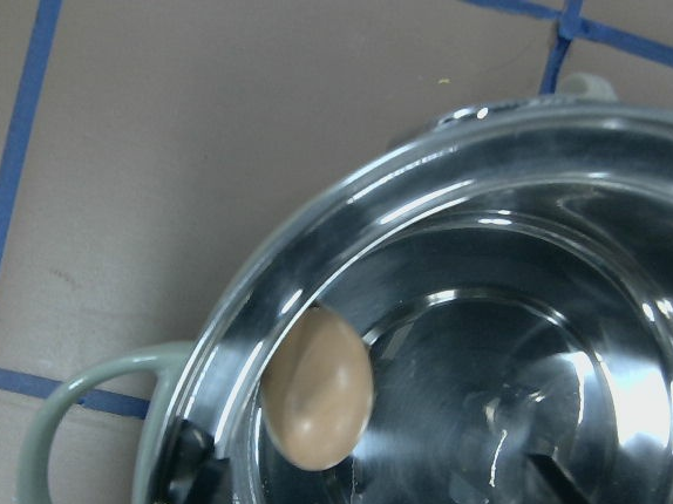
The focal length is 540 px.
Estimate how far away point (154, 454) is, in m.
0.140
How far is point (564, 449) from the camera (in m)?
0.243
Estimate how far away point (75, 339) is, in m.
0.261
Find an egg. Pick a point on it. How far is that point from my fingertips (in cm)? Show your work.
Where the fingertips would meet: at (374, 478), depth ≈ 16.0 cm
Egg: at (318, 378), depth ≈ 19.7 cm
Ahead = object depth - fingertip depth = 19.7 - 16.0 = 3.7 cm
Right of the fingertips ≈ -1.8 cm
Down from the fingertips ≈ -2.3 cm
Distance = sqrt(ahead^2 + right^2 + down^2) = sqrt(3.7^2 + (-1.8)^2 + (-2.3)^2) = 4.7 cm
